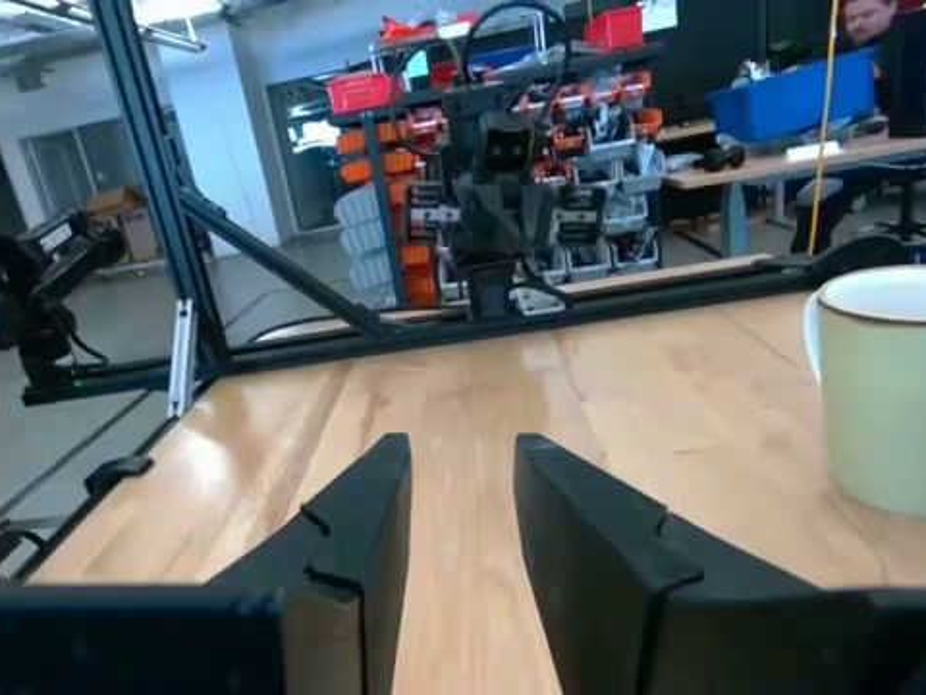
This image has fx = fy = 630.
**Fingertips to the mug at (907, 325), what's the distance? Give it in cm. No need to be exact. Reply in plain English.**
The mug at (907, 325) lies roughly 30 centimeters from the fingertips.

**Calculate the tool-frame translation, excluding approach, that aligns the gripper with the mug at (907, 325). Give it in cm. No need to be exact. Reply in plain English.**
The alignment correction needed for the mug at (907, 325) in the gripper's frame is 23 centimeters right and 4 centimeters down.

